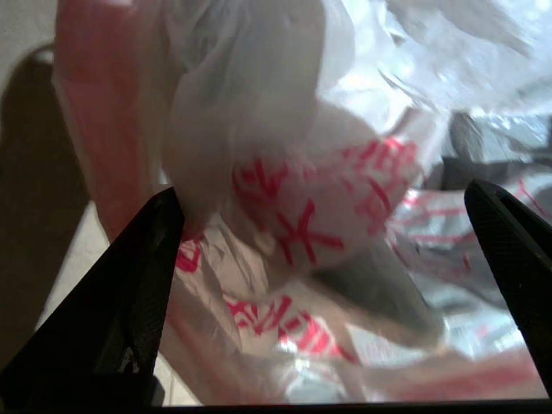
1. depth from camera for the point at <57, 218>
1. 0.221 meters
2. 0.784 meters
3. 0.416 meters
3
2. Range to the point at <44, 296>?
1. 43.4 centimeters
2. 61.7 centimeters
1
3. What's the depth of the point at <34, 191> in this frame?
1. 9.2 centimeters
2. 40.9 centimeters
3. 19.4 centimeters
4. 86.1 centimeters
2
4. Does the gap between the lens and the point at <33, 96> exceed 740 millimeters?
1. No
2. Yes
1
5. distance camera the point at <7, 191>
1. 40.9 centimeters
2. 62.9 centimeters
1
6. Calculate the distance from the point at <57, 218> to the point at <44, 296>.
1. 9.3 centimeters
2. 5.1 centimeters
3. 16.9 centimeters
1
